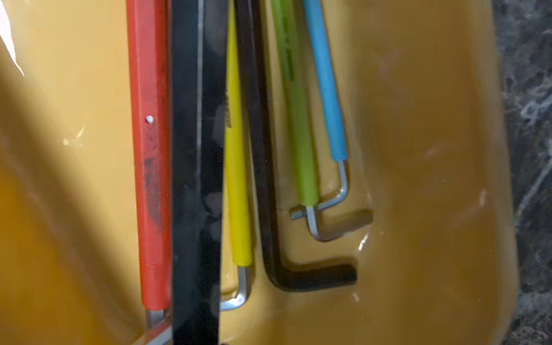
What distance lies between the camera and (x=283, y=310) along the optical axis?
21.3 centimetres

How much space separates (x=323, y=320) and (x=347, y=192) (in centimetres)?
5.5

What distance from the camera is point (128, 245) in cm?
18.0

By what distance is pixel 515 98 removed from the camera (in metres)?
0.212

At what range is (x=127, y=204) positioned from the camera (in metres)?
0.172

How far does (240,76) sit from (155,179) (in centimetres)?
5.0

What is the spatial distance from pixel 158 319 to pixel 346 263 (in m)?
0.091

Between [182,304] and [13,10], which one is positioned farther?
[13,10]

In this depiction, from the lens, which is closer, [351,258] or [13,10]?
[13,10]

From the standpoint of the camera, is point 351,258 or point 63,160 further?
point 351,258

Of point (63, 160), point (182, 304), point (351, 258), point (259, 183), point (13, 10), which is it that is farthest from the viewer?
point (351, 258)

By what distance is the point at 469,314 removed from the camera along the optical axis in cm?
15.5

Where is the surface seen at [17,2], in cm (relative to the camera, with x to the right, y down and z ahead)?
(-9.1, -5.6, 12.8)

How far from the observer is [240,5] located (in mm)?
150

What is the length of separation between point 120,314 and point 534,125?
0.209m

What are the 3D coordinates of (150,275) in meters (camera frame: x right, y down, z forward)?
(-0.054, 0.041, 0.176)

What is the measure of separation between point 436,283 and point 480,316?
16 millimetres

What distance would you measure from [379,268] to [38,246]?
0.144 metres

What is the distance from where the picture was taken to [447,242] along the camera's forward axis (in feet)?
0.502

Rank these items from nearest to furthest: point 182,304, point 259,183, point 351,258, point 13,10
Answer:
point 182,304 < point 13,10 < point 259,183 < point 351,258

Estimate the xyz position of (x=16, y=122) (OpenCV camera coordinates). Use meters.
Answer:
(-0.100, -0.017, 0.144)

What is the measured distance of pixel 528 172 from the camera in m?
0.232

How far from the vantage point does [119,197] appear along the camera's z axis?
0.557 ft
